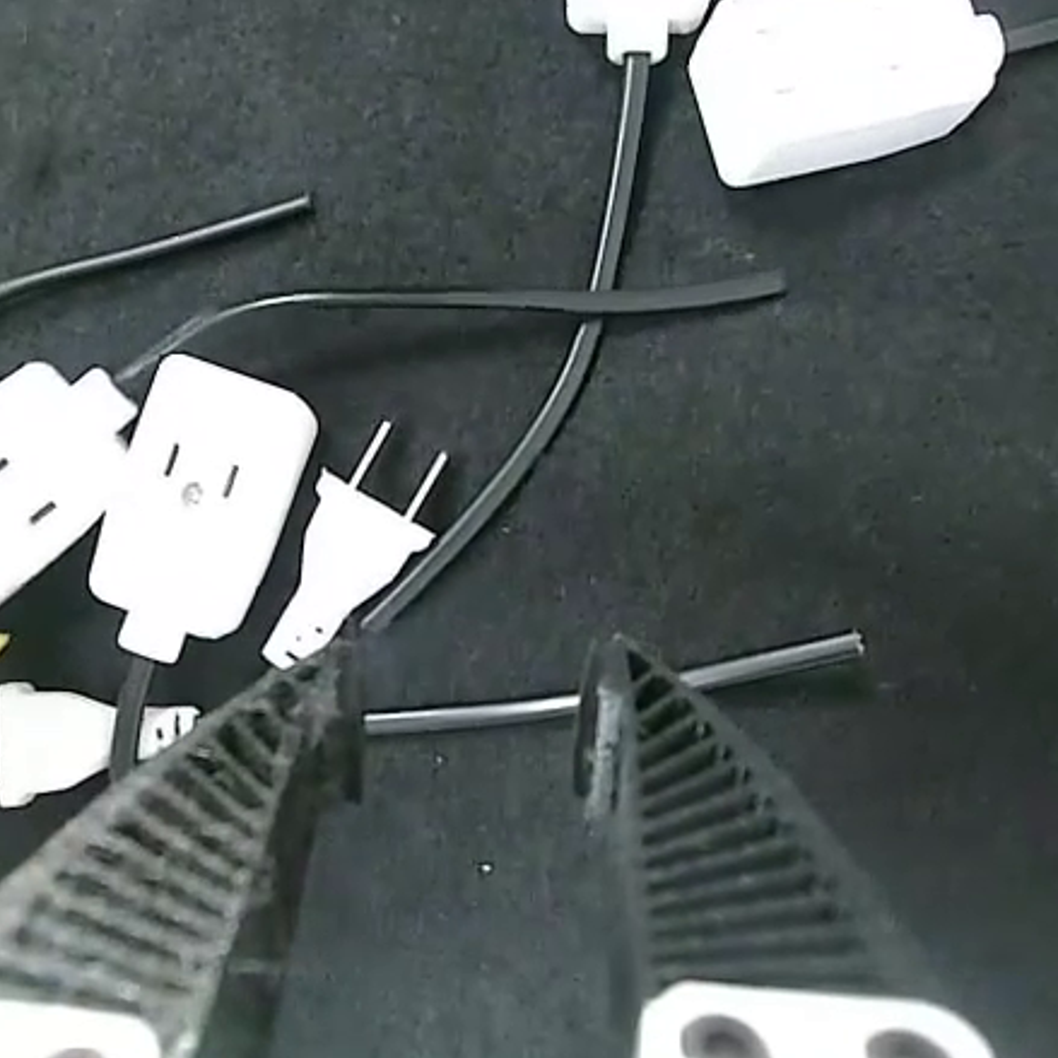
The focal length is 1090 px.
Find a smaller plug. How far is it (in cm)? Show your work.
Location: (360, 545)
Endpoints: (308, 536), (402, 567)
Apparent span = sqrt((402 - 308)^2 + (567 - 536)^2) = 99 px
True span: about 1.9 cm
Depth = focal length * true span / apparent span = 1090 * 1.9 / 99 = 20.9 cm
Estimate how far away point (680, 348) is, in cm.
21.4
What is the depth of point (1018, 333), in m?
0.208
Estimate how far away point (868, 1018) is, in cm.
7.8
